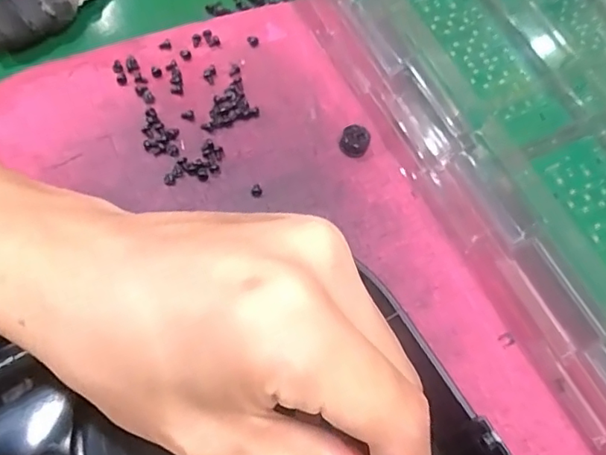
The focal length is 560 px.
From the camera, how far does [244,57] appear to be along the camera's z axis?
0.307m

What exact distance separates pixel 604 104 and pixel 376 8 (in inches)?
5.11

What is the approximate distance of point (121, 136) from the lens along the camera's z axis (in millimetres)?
272

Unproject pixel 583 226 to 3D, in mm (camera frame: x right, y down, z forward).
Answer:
(130, -1, 258)

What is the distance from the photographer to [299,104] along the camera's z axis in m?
0.296

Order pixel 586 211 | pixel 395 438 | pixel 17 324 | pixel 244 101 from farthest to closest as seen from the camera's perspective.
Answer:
pixel 244 101, pixel 586 211, pixel 17 324, pixel 395 438

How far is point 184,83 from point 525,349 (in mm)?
213

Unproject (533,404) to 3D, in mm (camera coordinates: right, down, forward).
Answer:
(101, 78, 245)

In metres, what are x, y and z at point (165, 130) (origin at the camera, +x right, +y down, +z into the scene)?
(-0.069, -0.048, 0.277)

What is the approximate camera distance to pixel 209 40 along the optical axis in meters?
0.305

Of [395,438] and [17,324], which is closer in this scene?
[395,438]

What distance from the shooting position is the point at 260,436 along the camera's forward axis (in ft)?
0.474

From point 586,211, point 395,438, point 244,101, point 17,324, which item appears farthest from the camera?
point 244,101

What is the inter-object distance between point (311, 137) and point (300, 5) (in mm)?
92

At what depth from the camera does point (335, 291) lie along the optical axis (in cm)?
13.0

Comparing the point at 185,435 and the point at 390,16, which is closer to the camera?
the point at 185,435

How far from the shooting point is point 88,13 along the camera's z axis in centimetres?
32.0

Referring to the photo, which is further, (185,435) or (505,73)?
(505,73)

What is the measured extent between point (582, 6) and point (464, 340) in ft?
0.709

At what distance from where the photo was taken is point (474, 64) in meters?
0.292

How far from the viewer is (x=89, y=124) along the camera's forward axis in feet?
0.895

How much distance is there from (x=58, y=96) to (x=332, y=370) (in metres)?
0.225

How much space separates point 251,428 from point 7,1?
10.48 inches
